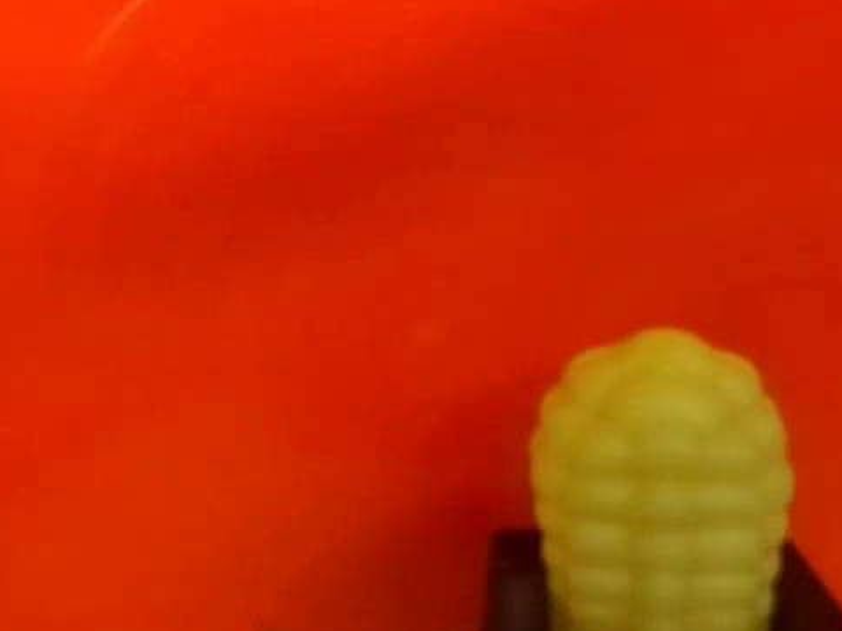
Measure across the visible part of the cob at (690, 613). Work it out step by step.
Physical size ≈ 2.4 cm
Opposite edges: (553, 613), (769, 613)
Size in the image = 769 − 553 = 216 px
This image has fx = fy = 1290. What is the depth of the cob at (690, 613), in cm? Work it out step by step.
Depth = focal length × physical size ÷ size in the image = 1290 × 2.4 ÷ 216 = 14.3 cm
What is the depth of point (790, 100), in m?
0.175
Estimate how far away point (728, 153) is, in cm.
17.7
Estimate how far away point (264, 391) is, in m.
0.185
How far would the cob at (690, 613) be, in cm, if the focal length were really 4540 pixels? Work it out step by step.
Depth = focal length × physical size ÷ size in the image = 4540 × 2.4 ÷ 216 = 50.4 cm
